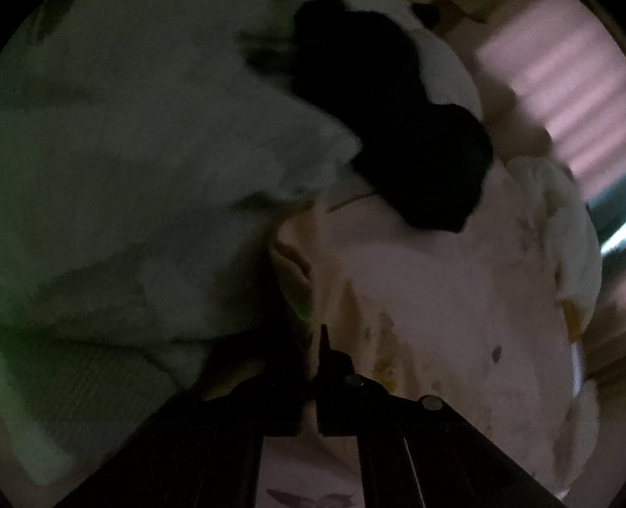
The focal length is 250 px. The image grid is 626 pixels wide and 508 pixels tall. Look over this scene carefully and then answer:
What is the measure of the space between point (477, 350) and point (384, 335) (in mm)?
149

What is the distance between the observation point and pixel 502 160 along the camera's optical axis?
1.431ft

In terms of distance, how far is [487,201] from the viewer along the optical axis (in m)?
0.39

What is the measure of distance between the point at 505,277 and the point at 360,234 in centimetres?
37.4

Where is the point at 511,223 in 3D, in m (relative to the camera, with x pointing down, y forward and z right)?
(-0.067, 0.387, 0.402)

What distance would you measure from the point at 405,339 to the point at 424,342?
2.2 cm

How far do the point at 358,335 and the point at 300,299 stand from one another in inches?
2.04

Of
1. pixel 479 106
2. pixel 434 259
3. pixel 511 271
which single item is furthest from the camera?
pixel 479 106

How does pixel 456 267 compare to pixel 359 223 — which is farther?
pixel 456 267

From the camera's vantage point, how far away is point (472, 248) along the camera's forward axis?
0.31 metres

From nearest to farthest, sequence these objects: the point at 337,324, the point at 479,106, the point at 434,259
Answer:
1. the point at 337,324
2. the point at 434,259
3. the point at 479,106

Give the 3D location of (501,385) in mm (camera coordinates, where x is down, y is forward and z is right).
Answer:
(158, 212, 236)

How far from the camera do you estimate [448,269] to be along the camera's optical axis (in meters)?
0.23

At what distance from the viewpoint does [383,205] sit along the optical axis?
0.22 m

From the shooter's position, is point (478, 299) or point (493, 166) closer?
point (478, 299)

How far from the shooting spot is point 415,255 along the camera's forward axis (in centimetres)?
20.6

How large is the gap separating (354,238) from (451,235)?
0.19 m

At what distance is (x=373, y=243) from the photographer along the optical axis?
180mm

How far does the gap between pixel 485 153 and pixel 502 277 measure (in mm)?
237

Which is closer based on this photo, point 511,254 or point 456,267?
point 456,267

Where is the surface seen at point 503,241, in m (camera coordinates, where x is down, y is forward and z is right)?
(-0.028, 0.382, 0.369)

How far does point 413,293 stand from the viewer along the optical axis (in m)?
0.18

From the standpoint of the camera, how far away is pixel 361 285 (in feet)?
0.51
